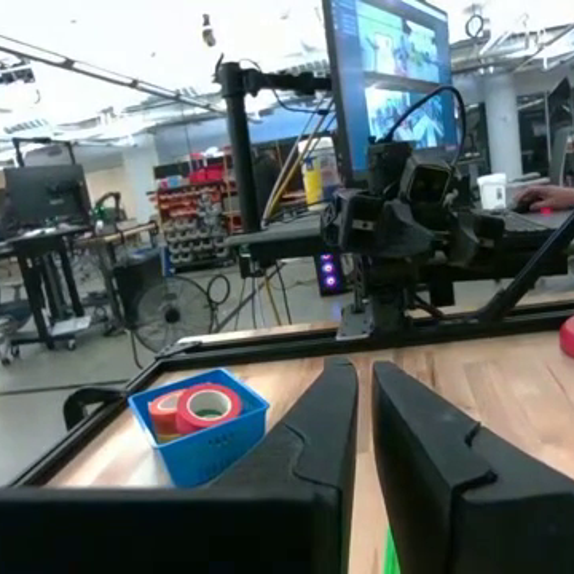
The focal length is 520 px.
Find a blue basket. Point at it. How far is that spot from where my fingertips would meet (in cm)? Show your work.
Where the fingertips would meet: pixel (363, 382), depth: about 11.0 cm
Blue basket: pixel (200, 455), depth: about 45.5 cm
Ahead = object depth - fingertip depth = 45.5 - 11.0 = 34.5 cm
Right of the fingertips: about -11.2 cm
Down from the fingertips: about 12.5 cm
Distance = sqrt(ahead^2 + right^2 + down^2) = sqrt(34.5^2 + (-11.2)^2 + 12.5^2) = 38.4 cm
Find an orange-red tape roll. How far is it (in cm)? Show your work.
Location: (209, 405)
Edge pixels: (177, 414), (236, 395)
Span in pixels = sqrt((236 - 177)^2 + (414 - 395)^2) = 62 px
Physical span: about 5.9 cm
Distance = focal length * physical span / span in pixels = 520 * 5.9 / 62 = 49.5 cm
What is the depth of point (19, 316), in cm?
365.9
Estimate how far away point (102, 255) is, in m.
3.508
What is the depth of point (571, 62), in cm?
430.1
